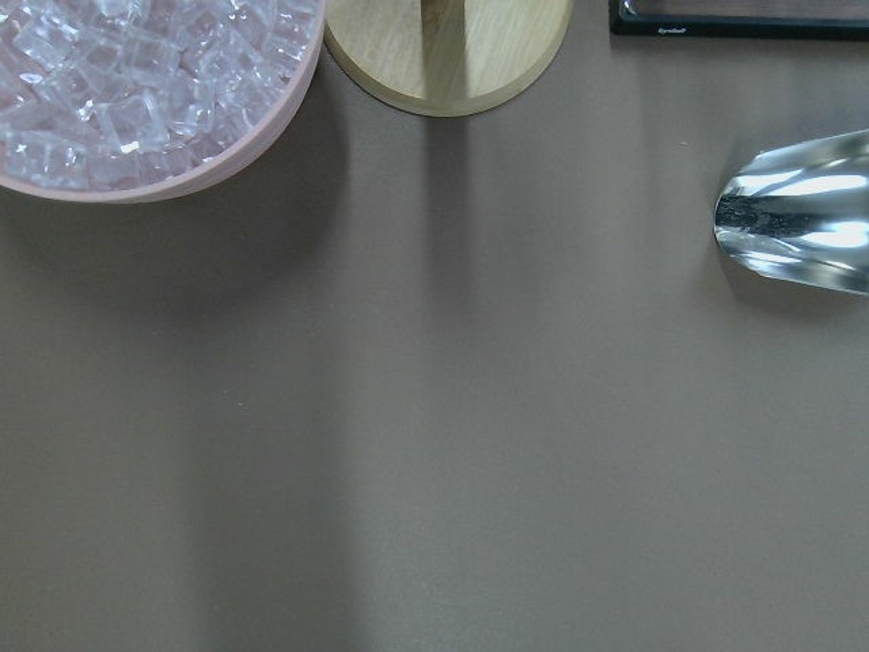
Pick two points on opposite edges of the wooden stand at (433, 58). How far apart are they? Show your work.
Real size ≈ 12.7 cm
Edge pixels: (334, 58), (553, 58)
Size in pixels = 553 − 334 = 219 px
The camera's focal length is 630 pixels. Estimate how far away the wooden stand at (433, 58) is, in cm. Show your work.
Distance = focal length × real size / size in pixels = 630 × 12.7 / 219 = 36.5 cm
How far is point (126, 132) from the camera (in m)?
0.297
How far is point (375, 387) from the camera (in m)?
0.364
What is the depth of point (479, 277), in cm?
36.8
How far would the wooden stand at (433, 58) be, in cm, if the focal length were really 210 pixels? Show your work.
Distance = focal length × real size / size in pixels = 210 × 12.7 / 219 = 12.2 cm
